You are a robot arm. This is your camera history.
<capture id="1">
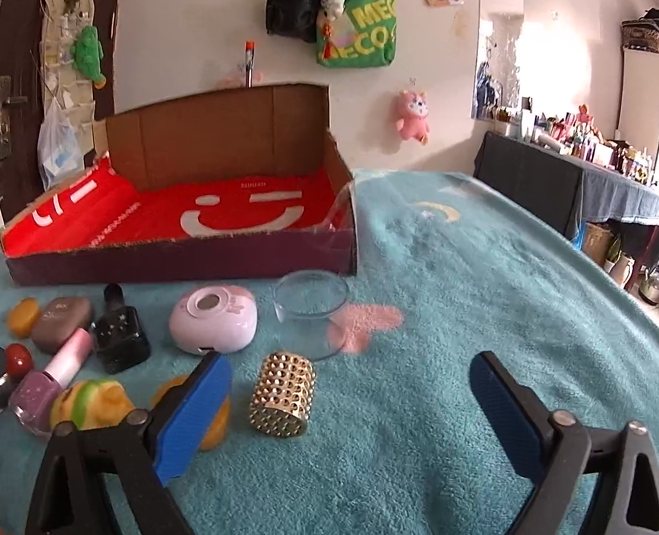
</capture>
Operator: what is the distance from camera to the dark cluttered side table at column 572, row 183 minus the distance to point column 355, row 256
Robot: The dark cluttered side table at column 572, row 183 is farther by 57.6 cm.
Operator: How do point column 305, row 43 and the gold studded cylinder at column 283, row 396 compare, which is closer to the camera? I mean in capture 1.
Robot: It looks like the gold studded cylinder at column 283, row 396 is nearer.
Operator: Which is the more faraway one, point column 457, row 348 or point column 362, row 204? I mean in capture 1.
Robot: Point column 362, row 204, it's more distant.
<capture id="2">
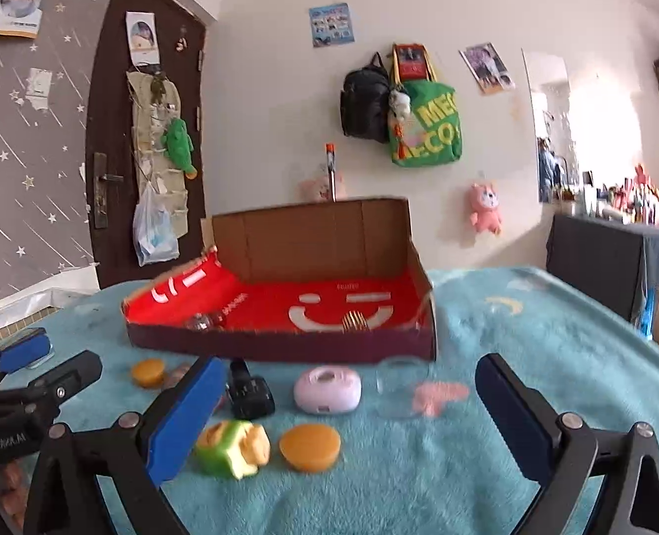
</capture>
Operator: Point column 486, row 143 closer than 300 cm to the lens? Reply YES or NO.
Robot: YES.
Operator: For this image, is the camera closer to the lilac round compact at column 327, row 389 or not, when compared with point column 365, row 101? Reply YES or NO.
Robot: YES.
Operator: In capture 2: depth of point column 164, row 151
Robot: 109.6 cm or so.
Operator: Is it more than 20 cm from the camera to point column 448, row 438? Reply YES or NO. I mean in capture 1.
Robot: NO.
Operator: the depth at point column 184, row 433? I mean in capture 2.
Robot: Close to 7.3 cm.
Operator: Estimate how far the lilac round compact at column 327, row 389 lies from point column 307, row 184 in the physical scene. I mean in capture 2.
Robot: Around 128.8 cm.
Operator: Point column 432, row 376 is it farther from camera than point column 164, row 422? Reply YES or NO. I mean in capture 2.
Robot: YES.
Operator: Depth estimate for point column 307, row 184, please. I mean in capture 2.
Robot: I'd say 139.9 cm.
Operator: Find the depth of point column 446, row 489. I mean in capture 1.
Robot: It's roughly 9.0 cm from the lens.
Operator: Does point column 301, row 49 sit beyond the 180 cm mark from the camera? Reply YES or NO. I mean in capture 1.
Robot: NO.
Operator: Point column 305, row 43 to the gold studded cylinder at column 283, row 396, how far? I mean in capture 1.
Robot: I'd say 136.2 cm.
